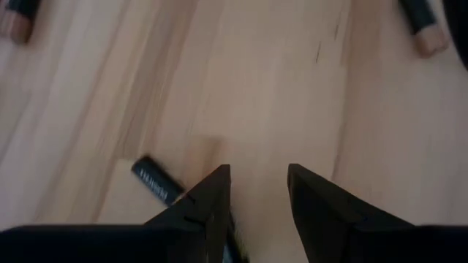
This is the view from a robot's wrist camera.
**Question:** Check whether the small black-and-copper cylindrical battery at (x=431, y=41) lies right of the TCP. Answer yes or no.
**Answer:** yes

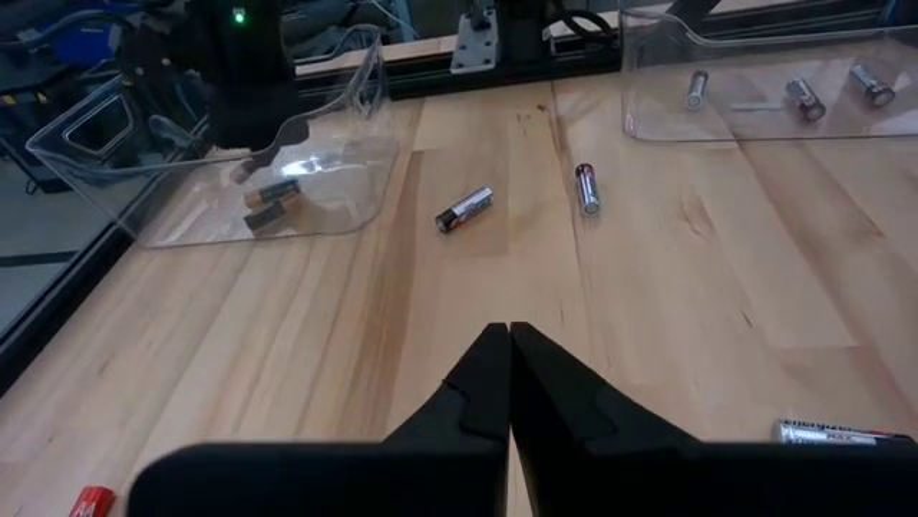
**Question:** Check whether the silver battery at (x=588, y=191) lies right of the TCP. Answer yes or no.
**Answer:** yes

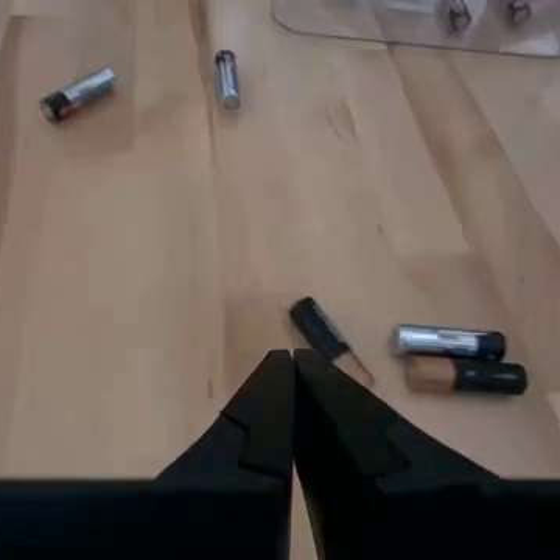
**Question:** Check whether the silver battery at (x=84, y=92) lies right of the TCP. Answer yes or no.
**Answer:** no

